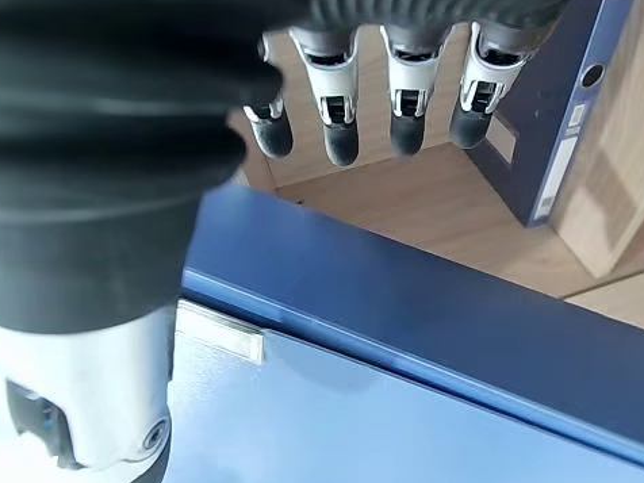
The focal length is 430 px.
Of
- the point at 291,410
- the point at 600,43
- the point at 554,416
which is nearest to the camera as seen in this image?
the point at 554,416

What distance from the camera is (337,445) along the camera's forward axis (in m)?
0.149

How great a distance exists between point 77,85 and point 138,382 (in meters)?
0.067

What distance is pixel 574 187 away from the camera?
55.5 cm

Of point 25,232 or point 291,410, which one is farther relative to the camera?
point 291,410

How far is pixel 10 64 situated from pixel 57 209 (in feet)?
0.052

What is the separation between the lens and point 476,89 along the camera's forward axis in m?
0.150

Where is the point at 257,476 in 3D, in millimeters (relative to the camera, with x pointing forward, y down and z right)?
(178, 99, -27)

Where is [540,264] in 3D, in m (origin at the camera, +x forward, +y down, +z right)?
(0.579, 0.032, 0.299)

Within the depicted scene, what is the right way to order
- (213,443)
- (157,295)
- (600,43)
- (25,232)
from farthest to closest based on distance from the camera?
(600,43) → (213,443) → (157,295) → (25,232)

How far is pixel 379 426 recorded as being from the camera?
5.37 inches

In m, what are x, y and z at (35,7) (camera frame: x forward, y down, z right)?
(0.042, -0.023, -0.028)

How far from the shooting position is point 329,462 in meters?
0.156

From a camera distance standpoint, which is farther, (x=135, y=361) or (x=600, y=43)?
(x=600, y=43)

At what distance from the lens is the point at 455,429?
0.418ft

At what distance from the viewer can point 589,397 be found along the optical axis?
0.123 meters

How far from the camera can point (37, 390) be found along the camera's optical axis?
0.269 feet

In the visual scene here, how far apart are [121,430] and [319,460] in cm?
8.0

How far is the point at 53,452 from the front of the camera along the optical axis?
0.100 metres

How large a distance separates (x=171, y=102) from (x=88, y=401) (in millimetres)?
69

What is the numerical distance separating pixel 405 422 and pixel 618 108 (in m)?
0.485

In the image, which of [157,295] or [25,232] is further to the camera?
[157,295]

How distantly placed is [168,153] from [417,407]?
0.346ft
